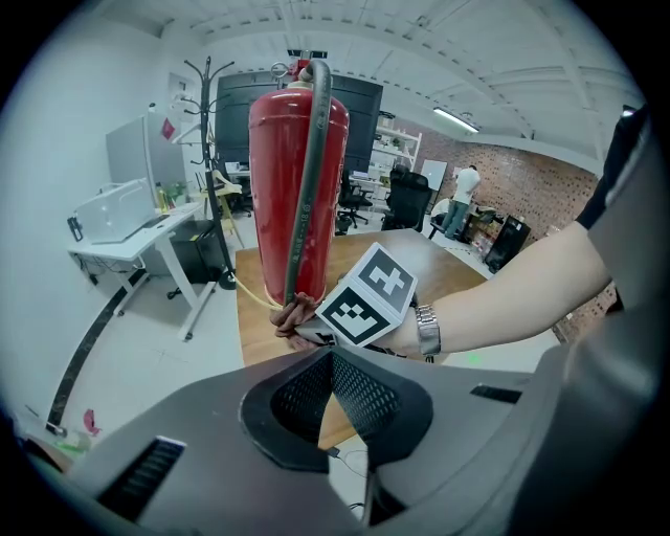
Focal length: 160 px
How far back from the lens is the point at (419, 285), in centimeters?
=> 49.9 cm from the camera.
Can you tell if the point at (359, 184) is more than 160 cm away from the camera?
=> Yep
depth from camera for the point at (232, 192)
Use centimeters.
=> Maybe 137.8 cm.
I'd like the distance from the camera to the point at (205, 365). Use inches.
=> Around 29.3 in.
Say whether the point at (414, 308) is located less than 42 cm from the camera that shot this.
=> Yep
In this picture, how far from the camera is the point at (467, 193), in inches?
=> I'd estimate 94.6 in.
